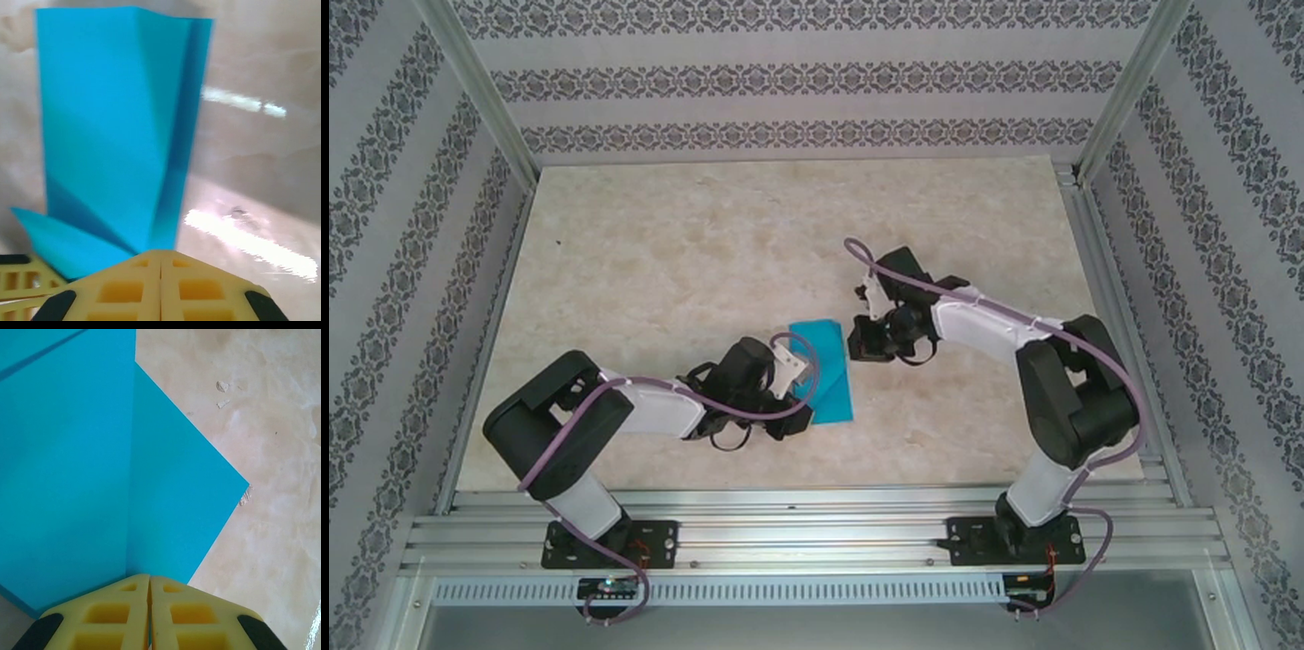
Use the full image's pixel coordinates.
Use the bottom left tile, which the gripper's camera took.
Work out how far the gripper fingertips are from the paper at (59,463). 5 cm
